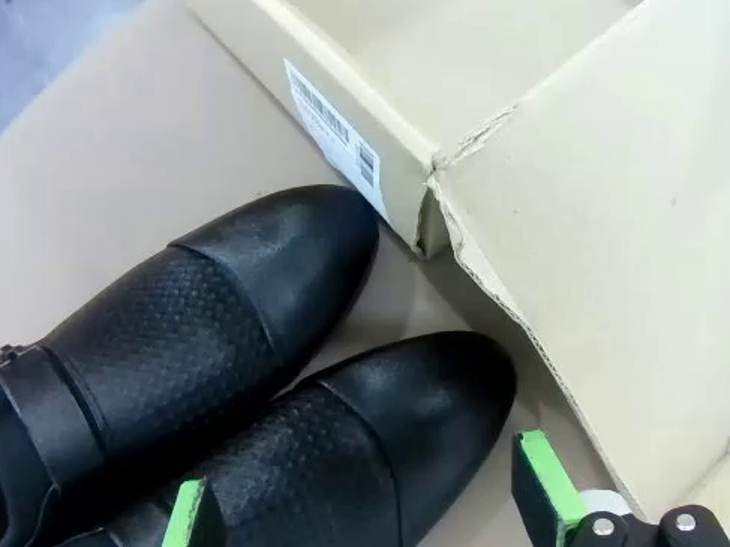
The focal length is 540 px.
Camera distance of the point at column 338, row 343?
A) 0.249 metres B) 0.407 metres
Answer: A)
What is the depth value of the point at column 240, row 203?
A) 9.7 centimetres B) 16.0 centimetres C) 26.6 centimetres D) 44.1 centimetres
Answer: C)
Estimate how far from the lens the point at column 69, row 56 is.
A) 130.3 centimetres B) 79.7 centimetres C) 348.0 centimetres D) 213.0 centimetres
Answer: A)
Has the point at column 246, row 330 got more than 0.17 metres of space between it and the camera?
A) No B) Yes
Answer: B)
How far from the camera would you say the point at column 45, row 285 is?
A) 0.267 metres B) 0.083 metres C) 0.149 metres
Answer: A)
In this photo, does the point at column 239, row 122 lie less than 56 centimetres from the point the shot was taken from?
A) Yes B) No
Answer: A)
